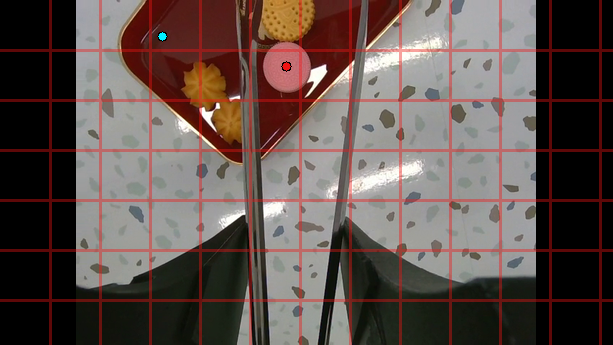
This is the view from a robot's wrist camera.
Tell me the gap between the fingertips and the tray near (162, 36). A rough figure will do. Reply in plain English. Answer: 23 cm, roughly.
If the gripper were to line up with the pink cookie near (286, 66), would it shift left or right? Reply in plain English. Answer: The answer is left.
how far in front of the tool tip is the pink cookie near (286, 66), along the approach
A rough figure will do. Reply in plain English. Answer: 17 cm from the fingertips.
